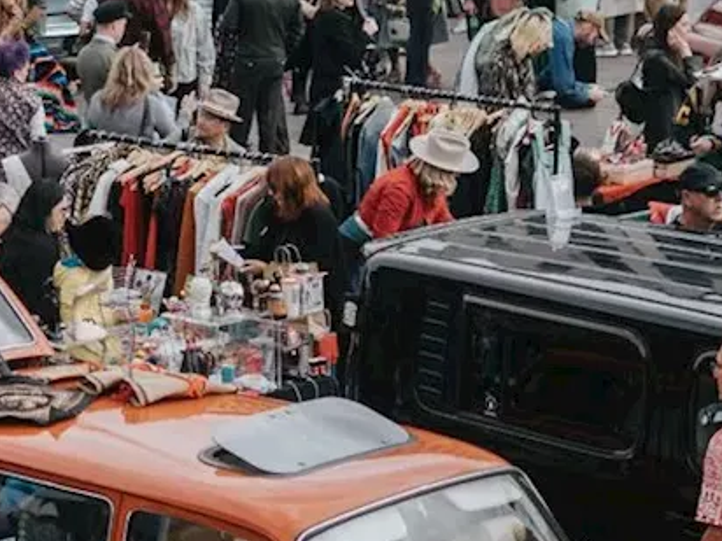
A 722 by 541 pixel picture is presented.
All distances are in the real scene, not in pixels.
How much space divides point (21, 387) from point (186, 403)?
1.80ft

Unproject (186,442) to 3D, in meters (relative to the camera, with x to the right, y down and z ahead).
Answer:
(-0.54, 0.53, 8.32)

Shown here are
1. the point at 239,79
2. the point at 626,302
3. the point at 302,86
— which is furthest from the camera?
the point at 302,86

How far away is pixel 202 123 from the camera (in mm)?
13427

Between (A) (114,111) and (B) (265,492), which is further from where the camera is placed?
(A) (114,111)

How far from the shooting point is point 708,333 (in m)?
9.24

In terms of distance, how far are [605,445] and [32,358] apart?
2.41m

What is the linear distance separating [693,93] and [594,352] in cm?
584

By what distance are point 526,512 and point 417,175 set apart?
4539 millimetres

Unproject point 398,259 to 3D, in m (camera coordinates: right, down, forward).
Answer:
(0.14, -0.04, 10.09)

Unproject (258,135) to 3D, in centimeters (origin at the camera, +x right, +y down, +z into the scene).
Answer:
(-67, -88, 1762)

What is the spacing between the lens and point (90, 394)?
350 inches

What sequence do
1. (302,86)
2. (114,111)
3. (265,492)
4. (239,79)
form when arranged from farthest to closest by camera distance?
1. (302,86)
2. (239,79)
3. (114,111)
4. (265,492)

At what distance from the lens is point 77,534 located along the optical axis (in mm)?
8055

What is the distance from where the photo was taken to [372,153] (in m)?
14.2

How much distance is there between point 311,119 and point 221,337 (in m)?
4.37

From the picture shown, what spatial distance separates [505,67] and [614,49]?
313 inches

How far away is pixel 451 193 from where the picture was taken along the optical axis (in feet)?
43.2

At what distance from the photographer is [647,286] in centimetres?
967

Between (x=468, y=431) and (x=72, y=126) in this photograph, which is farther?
(x=72, y=126)

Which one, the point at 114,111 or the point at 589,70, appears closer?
the point at 114,111

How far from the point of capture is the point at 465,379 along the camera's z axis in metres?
9.86

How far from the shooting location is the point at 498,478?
8322 millimetres
